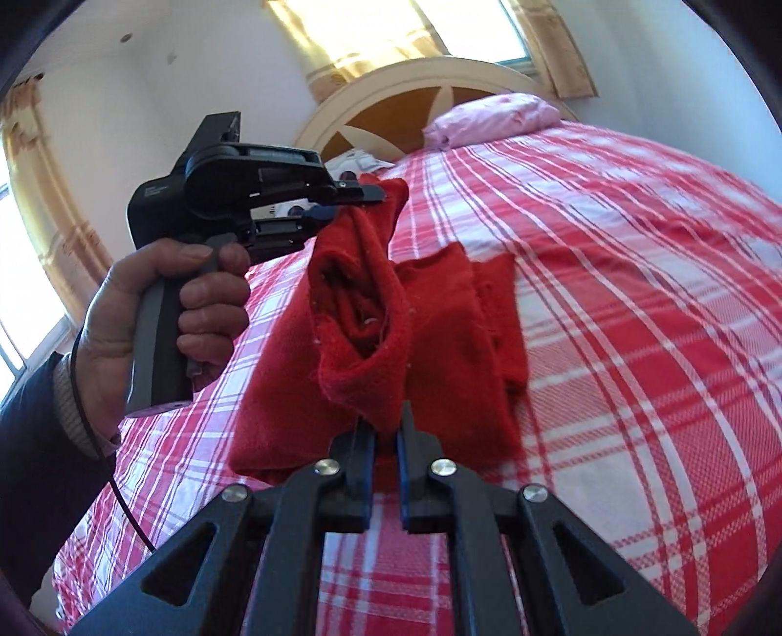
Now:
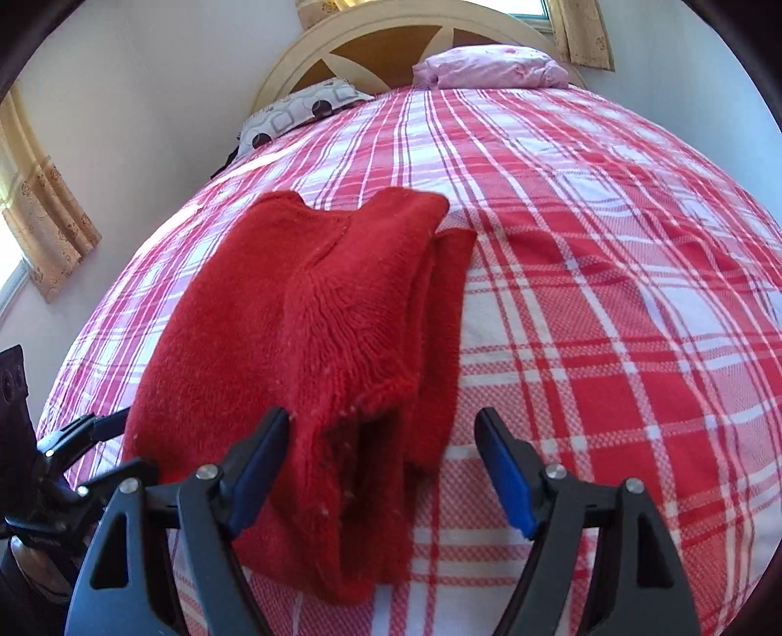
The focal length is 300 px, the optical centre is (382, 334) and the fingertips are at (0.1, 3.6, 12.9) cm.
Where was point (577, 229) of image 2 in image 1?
[587, 240]
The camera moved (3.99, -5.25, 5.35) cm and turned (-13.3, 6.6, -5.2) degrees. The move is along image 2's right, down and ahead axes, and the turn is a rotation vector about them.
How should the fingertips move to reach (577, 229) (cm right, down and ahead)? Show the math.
In image 1: (587, 240)
Lens distortion: noticeable, but triangulation still works here
Without the rotation = (587, 240) rotated by (13.3, -6.6, 5.2) degrees = (567, 185)
Shift in y = 185 − 229 = -44 px
Pixels from centre = 185 − 334 = -149 px
Depth = (focal length × move down − pixels from centre × move ahead) / shift = (300 × (-5.25) − (-149) × 5.35) / (-44) = (-1575 − (-797.15)) / (-44) = -777.85 / (-44) = 17.7 cm
Right of the camera ≈ 14.4 cm
Down from the camera ≈ -7.8 cm
Offset = (right, down, depth) − fingertips = (14.4, -7.8, 17.7) − (0.1, 3.6, 12.9) = (14.3, -11.4, 4.8) cm
Between the fingers? no
